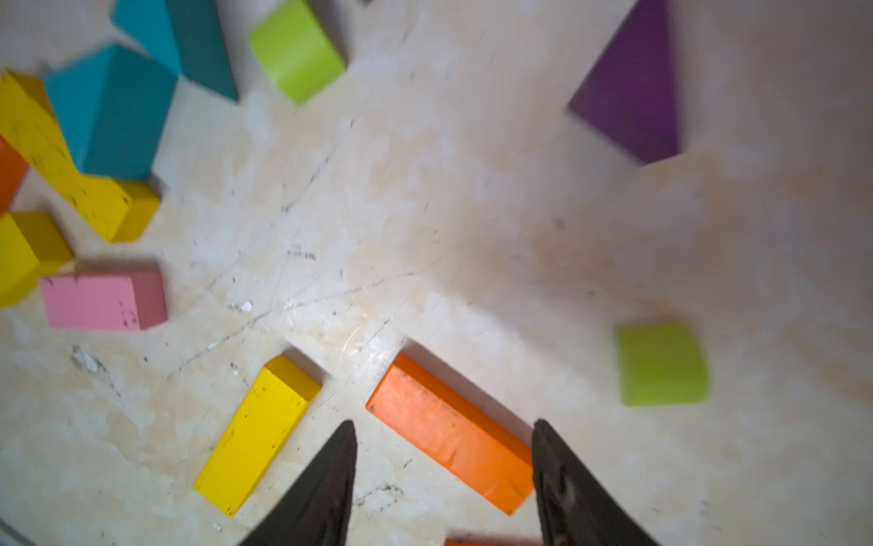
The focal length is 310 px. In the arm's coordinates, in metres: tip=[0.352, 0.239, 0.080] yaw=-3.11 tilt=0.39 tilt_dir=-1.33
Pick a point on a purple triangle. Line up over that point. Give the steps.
Purple triangle: at (625, 95)
Where the gripper would land: (449, 364)
Error right in the image ≈ 0.062 m
Error up in the image ≈ 0.106 m
Image right, in the arm's axes = (cos(yaw), sin(yaw)) = (cos(-3.11), sin(-3.11)) = (-1.000, -0.032)
Image up, in the arm's axes = (-sin(yaw), cos(yaw)) = (0.032, -1.000)
Move = error right × image right + error up × image up = 0.062 × (-1.000, -0.032) + 0.106 × (0.032, -1.000) = (-0.059, -0.108) m
Target = tip + move = (0.352, 0.239) + (-0.059, -0.108) = (0.293, 0.131) m
Distance to move = √((-0.059)² + (-0.108)²) = 0.123 m
Lined up before the move (within 0.02 m)? 0.123 ≥ 0.02, so no
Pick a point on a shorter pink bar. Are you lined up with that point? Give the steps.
Shorter pink bar: at (89, 302)
Where the gripper would land: (449, 364)
Error right in the image ≈ -0.195 m
Error up in the image ≈ 0.027 m
Image right, in the arm's axes = (cos(yaw), sin(yaw)) = (cos(-3.11), sin(-3.11)) = (-1.000, -0.032)
Image up, in the arm's axes = (-sin(yaw), cos(yaw)) = (0.032, -1.000)
Move = error right × image right + error up × image up = -0.195 × (-1.000, -0.032) + 0.027 × (0.032, -1.000) = (0.196, -0.021) m
Target = tip + move = (0.352, 0.239) + (0.196, -0.021) = (0.548, 0.218) m
Distance to move = √(0.196² + (-0.021)²) = 0.197 m
Lined up (within 0.02 m)? 0.197 ≥ 0.02, so no
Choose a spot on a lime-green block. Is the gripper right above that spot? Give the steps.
Lime-green block: at (295, 52)
Where the gripper would land: (449, 364)
Error right in the image ≈ -0.066 m
Error up in the image ≈ 0.133 m
Image right, in the arm's axes = (cos(yaw), sin(yaw)) = (cos(-3.11), sin(-3.11)) = (-1.000, -0.032)
Image up, in the arm's axes = (-sin(yaw), cos(yaw)) = (0.032, -1.000)
Move = error right × image right + error up × image up = -0.066 × (-1.000, -0.032) + 0.133 × (0.032, -1.000) = (0.070, -0.131) m
Target = tip + move = (0.352, 0.239) + (0.070, -0.131) = (0.422, 0.108) m
Distance to move = √(0.070² + (-0.131)²) = 0.149 m
Lined up (within 0.02 m)? 0.149 ≥ 0.02, so no
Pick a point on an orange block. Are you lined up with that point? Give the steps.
Orange block: at (444, 425)
Where the gripper would land: (449, 364)
Error right in the image ≈ -0.002 m
Error up in the image ≈ -0.024 m
Image right, in the arm's axes = (cos(yaw), sin(yaw)) = (cos(-3.11), sin(-3.11)) = (-1.000, -0.032)
Image up, in the arm's axes = (-sin(yaw), cos(yaw)) = (0.032, -1.000)
Move = error right × image right + error up × image up = -0.002 × (-1.000, -0.032) + (-0.024) × (0.032, -1.000) = (0.001, 0.024) m
Target = tip + move = (0.352, 0.239) + (0.001, 0.024) = (0.353, 0.263) m
Distance to move = √(0.001² + 0.024²) = 0.024 m
Lined up (within 0.02 m)? 0.024 ≥ 0.02, so no
